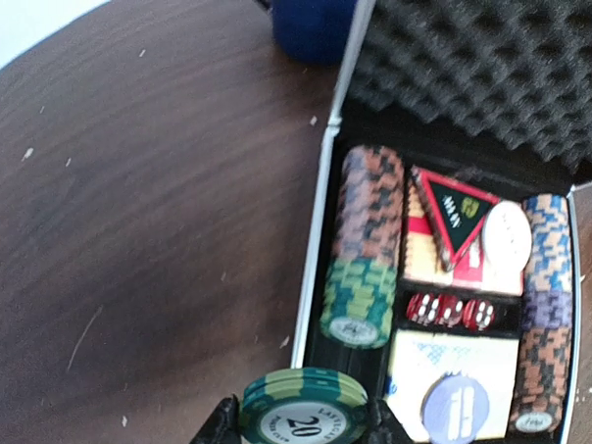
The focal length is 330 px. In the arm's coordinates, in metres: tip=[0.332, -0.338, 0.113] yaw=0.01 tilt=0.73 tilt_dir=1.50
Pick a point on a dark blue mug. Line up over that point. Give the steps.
Dark blue mug: pixel (312, 28)
Going straight down, the gripper lands at: (302, 416)
Gap right in the image ≈ 0.010 m
Gap up in the image ≈ 0.240 m
Image right, in the arm's axes = (cos(yaw), sin(yaw)) = (cos(0.01), sin(0.01)) = (1.000, 0.010)
Image up, in the arm's axes = (-sin(yaw), cos(yaw)) = (-0.010, 1.000)
Move = gap right * image right + gap up * image up = 0.010 * (1.000, 0.010) + 0.240 * (-0.010, 1.000) = (0.008, 0.240) m
Goal = tip + move = (0.332, -0.338) + (0.008, 0.240) = (0.340, -0.098) m
Length of the move = sqrt(0.008^2 + 0.240^2) = 0.240 m
Lined up before the move (within 0.02 m)? 0.240 >= 0.02, so no
